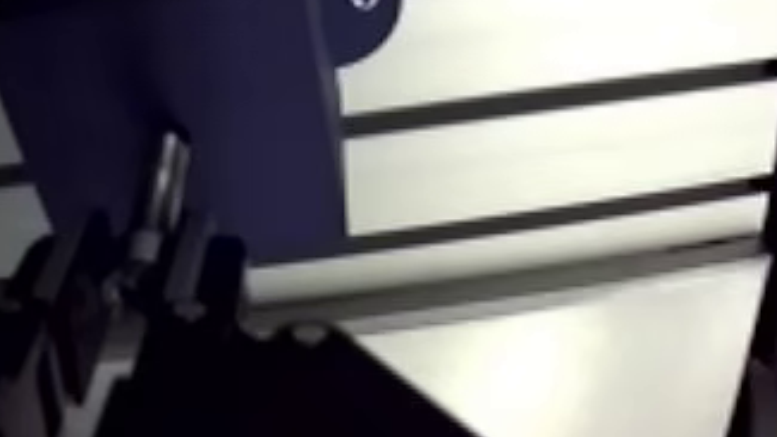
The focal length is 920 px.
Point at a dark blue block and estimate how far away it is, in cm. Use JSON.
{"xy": [151, 22], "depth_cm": 19.5}
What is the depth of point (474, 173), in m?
0.307
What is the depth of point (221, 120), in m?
0.209
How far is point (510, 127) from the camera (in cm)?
29.7
